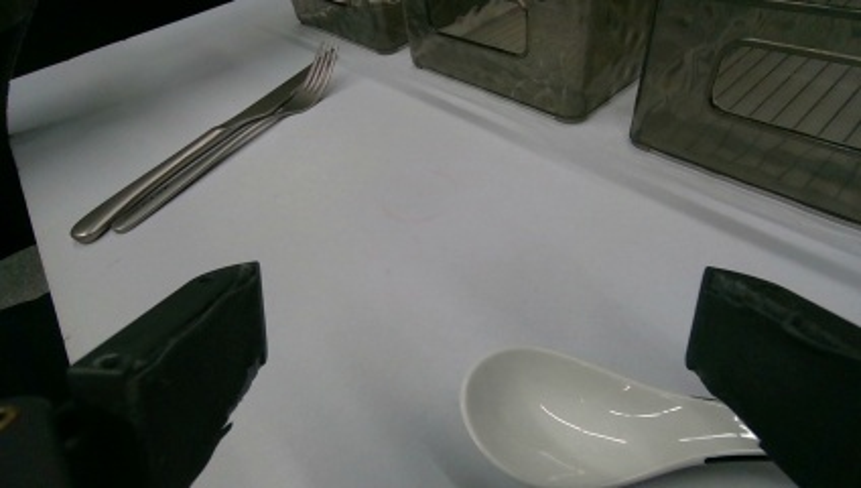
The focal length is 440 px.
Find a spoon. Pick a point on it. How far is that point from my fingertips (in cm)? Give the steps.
Where the fingertips would meet: at (464, 269), depth ≈ 11.2 cm
Spoon: at (571, 428), depth ≈ 13.1 cm
Ahead = object depth − fingertip depth = 13.1 − 11.2 = 1.9 cm
Right of the fingertips ≈ 3.3 cm
Down from the fingertips ≈ 4.8 cm
Total distance = √(ahead² + right² + down²) = √(1.9² + 3.3² + 4.8²) = 6.1 cm
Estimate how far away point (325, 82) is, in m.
0.333
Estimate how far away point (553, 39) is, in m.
0.226
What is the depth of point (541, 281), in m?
0.180
